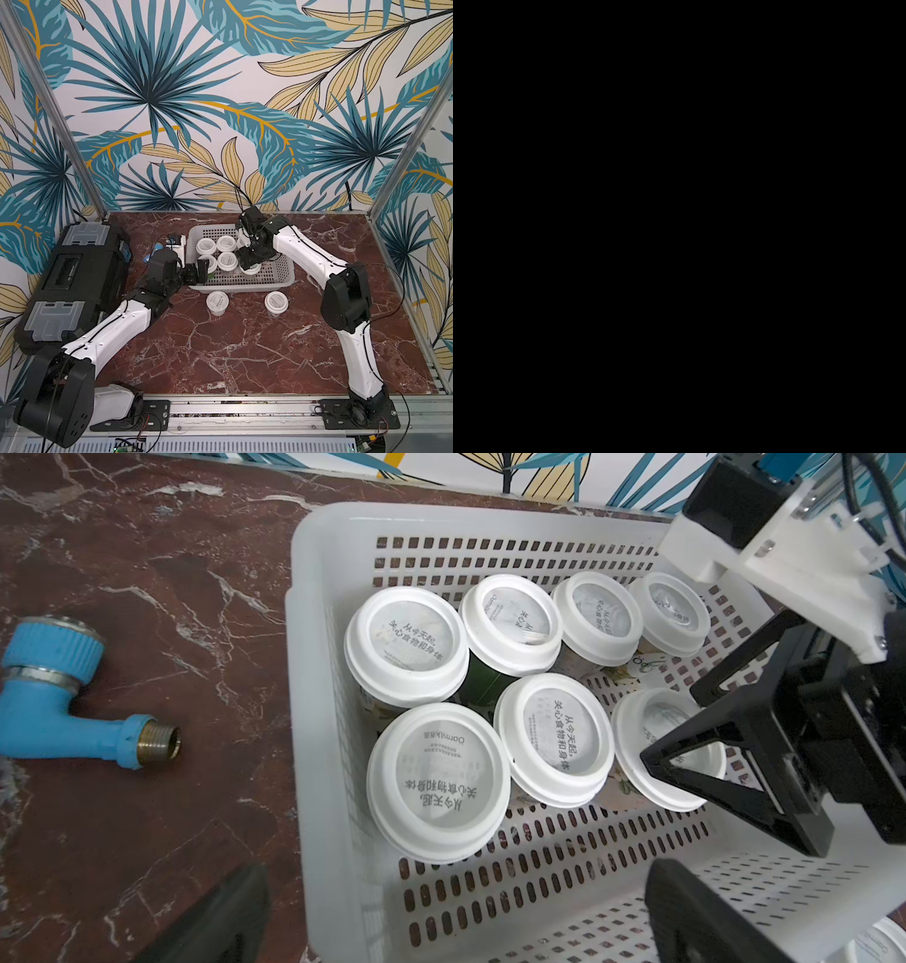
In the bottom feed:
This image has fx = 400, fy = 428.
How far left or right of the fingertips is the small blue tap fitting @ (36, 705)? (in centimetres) left: 21.9 centimetres
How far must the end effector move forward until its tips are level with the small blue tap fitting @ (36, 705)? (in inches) 4.4 inches
